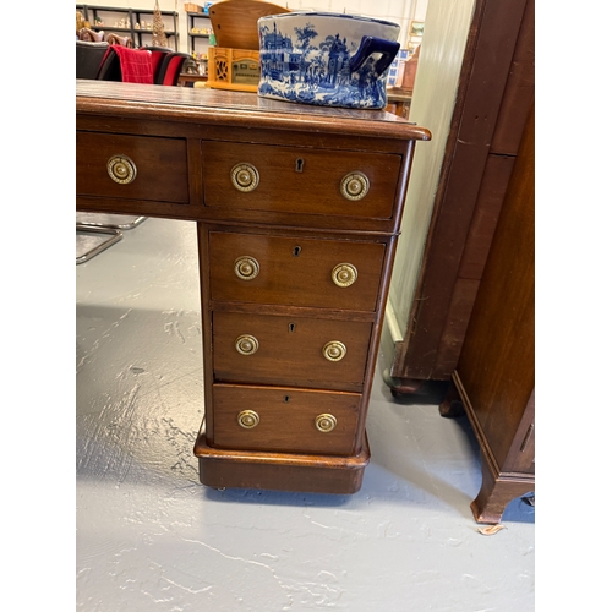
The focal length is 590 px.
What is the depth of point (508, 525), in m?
1.489
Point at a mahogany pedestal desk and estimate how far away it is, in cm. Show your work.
Pixel: (267, 261)
Endpoints: (208, 92), (344, 492)
Apparent size = sqrt((344 - 208)**2 + (492 - 92)**2) = 422 px
Actual size ~ 86.8 cm
Distance = focal length * actual size / apparent size = 590 * 86.8 / 422 = 121.4 cm
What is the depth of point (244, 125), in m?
1.099
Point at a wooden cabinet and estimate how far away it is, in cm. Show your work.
Pixel: (503, 348)
Endpoints: (492, 520), (533, 116)
Apparent size = sqrt((533 - 492)**2 + (520 - 116)**2) = 406 px
Actual size ~ 100.2 cm
Distance = focal length * actual size / apparent size = 590 * 100.2 / 406 = 145.6 cm
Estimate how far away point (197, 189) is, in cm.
115.0
